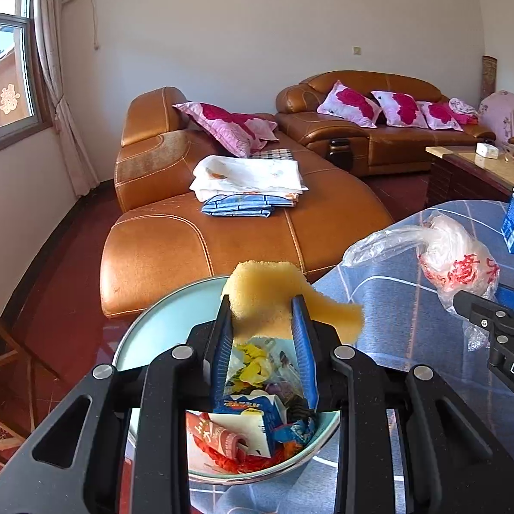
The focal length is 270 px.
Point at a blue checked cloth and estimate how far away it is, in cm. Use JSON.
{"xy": [234, 204], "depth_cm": 82.0}
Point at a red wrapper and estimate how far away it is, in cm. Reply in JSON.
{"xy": [219, 439], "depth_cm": 23.5}
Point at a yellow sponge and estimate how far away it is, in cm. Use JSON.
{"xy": [260, 289], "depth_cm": 11.6}
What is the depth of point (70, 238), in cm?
167.7
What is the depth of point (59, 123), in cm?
159.9
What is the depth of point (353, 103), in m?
1.86
